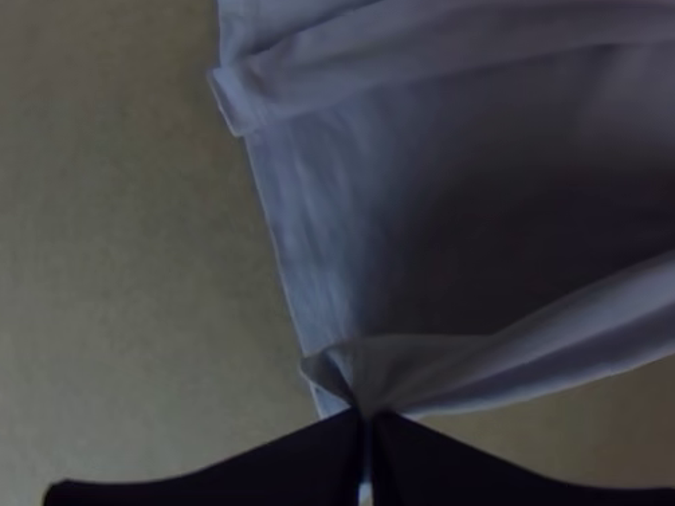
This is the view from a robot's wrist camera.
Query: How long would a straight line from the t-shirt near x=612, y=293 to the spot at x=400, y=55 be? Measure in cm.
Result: Taking depth into account, the t-shirt near x=612, y=293 and the spot at x=400, y=55 are 14.7 cm apart.
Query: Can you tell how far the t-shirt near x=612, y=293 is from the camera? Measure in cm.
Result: The camera is separated from the t-shirt near x=612, y=293 by 18.8 cm.
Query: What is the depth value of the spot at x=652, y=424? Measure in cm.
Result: The spot at x=652, y=424 has a depth from the camera of 21.0 cm.
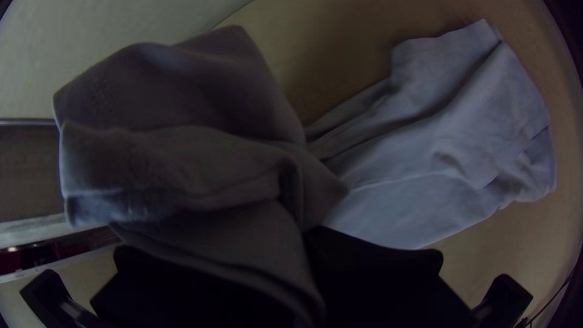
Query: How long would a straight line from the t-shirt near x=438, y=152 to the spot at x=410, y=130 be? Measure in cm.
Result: Taking depth into account, the t-shirt near x=438, y=152 and the spot at x=410, y=130 are 4.1 cm apart.
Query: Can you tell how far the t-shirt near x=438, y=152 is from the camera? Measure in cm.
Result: The camera is separated from the t-shirt near x=438, y=152 by 17.3 cm.
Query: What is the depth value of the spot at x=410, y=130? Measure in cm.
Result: The spot at x=410, y=130 has a depth from the camera of 18.0 cm.
